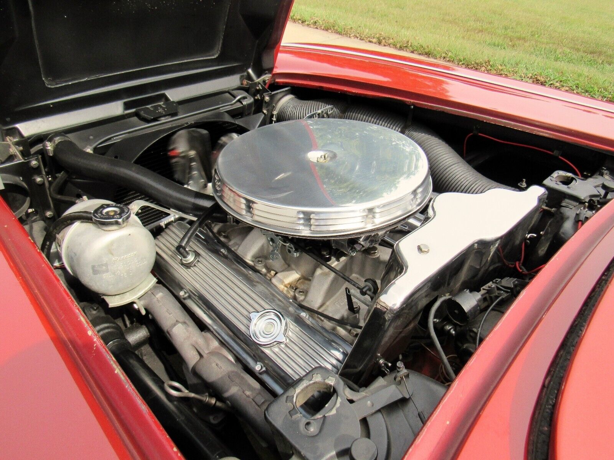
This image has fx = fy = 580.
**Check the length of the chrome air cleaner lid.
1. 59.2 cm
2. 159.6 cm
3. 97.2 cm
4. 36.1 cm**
4

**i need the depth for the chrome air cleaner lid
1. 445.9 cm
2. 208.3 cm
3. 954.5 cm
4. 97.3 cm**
4

